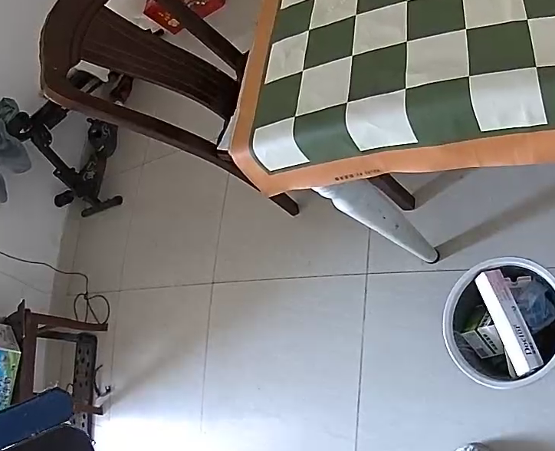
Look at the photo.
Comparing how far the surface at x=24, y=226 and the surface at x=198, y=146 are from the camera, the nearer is the surface at x=198, y=146.
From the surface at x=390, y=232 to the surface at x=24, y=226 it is 73.4 in.
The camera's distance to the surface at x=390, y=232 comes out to 37.1 in.
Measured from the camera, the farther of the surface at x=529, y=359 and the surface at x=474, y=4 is the surface at x=529, y=359.
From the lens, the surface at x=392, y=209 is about 36.1 in away.
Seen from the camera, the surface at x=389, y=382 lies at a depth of 44.6 in.
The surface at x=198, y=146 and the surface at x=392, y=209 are 19.8 in apart.
